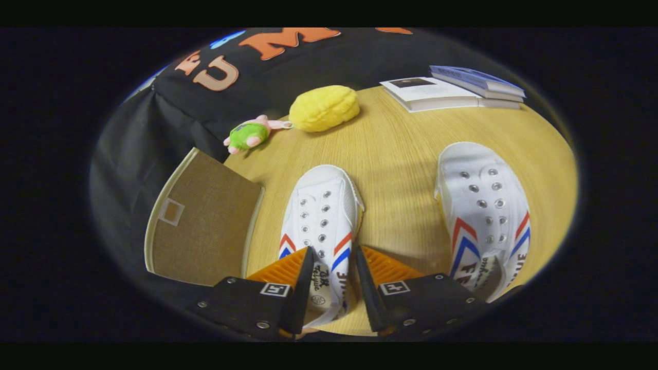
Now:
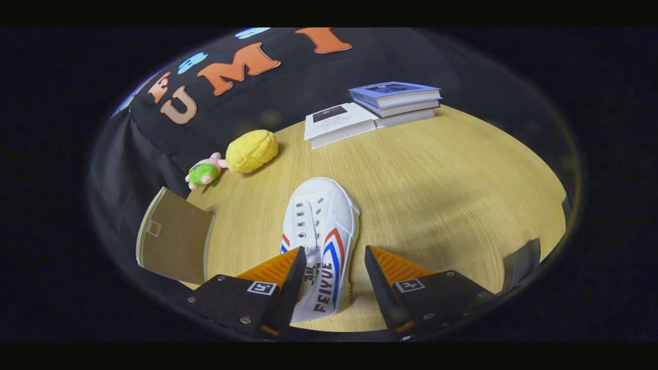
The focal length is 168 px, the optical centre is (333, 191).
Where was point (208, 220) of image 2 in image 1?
[256, 194]
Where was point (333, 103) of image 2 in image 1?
[402, 74]
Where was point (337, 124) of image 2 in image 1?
[436, 93]
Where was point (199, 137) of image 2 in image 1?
[240, 103]
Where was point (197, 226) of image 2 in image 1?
[239, 201]
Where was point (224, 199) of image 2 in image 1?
[279, 166]
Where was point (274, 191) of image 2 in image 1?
[372, 159]
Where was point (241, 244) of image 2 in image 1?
hidden
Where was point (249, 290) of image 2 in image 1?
on the gripper
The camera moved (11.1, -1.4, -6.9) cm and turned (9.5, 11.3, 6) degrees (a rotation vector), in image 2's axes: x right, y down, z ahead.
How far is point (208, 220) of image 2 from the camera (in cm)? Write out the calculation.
Same point in image 1: (256, 194)
Lens distortion: too large to triangulate
Estimated depth ≈ 31.2 cm
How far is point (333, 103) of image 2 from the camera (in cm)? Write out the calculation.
Same point in image 1: (402, 74)
Lens distortion: too large to triangulate
Estimated depth ≈ 62.4 cm
